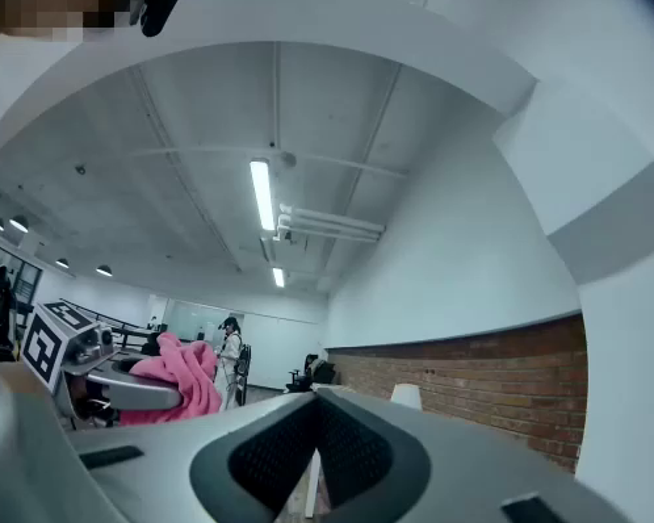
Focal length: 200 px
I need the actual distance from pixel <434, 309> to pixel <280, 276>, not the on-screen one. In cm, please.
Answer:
339.1
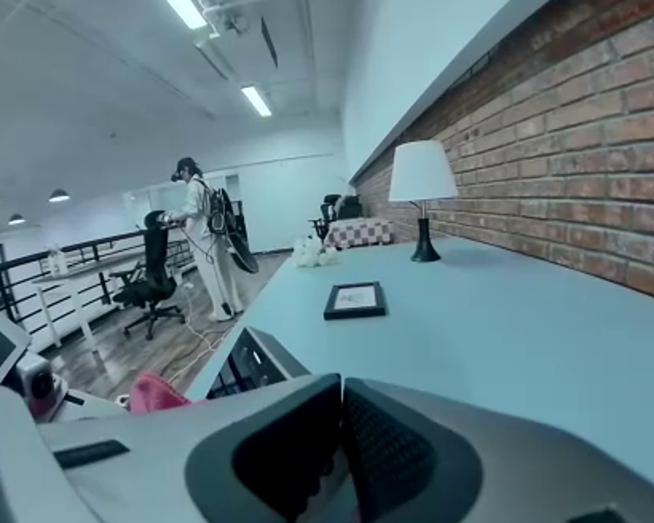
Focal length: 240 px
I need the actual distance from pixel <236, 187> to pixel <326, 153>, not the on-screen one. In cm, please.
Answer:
189.2
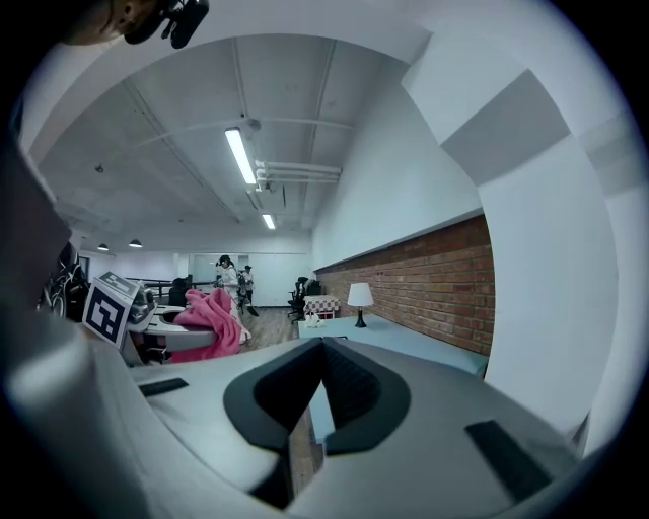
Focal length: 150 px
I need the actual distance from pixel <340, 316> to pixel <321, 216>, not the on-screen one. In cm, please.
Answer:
219.2
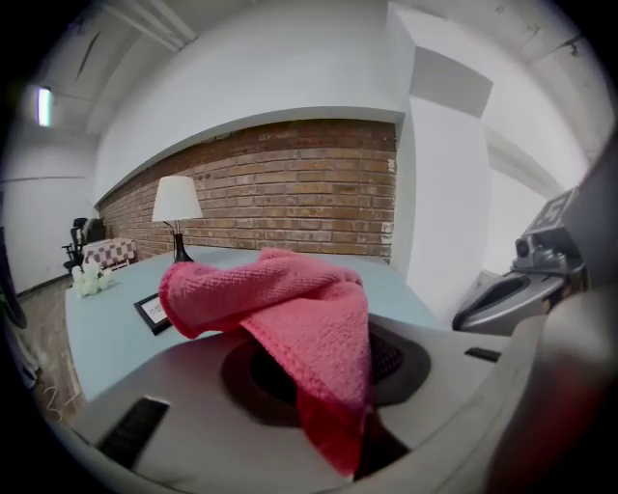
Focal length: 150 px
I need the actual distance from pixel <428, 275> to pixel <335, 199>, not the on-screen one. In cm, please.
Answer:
51.6
